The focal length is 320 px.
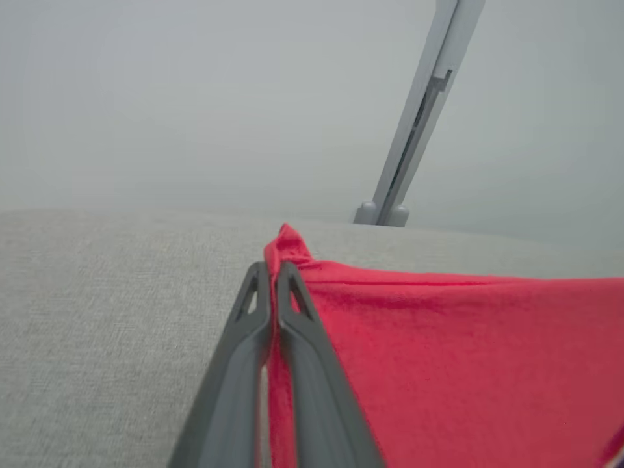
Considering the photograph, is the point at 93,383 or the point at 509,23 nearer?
the point at 93,383

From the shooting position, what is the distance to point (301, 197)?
681 millimetres

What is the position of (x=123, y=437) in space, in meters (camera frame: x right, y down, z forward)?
(-0.092, 0.099, 0.140)

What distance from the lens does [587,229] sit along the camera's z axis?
0.822 m

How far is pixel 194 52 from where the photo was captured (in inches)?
19.97

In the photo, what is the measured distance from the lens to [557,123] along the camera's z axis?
657 millimetres

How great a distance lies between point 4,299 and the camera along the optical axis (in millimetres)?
194

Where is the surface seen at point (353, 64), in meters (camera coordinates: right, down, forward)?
(0.071, -0.288, 0.555)

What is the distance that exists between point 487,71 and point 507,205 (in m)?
0.307

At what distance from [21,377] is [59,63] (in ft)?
1.804

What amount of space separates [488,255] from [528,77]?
17.24 inches

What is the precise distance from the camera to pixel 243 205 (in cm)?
67.2

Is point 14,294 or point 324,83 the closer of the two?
point 14,294

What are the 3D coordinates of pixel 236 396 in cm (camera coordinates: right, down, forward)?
(-1.5, 3.2, 6.0)

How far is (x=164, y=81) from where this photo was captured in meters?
0.523

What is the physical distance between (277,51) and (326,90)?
10.5 centimetres

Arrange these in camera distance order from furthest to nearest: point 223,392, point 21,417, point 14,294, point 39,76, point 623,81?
point 623,81 > point 39,76 > point 14,294 > point 21,417 > point 223,392

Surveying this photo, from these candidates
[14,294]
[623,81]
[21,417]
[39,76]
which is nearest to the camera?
[21,417]

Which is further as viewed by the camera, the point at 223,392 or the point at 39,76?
the point at 39,76

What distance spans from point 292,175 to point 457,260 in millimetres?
396

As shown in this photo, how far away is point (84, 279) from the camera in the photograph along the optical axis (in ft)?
0.724

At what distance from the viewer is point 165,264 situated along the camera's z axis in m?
0.250

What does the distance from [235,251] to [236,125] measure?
0.376 metres
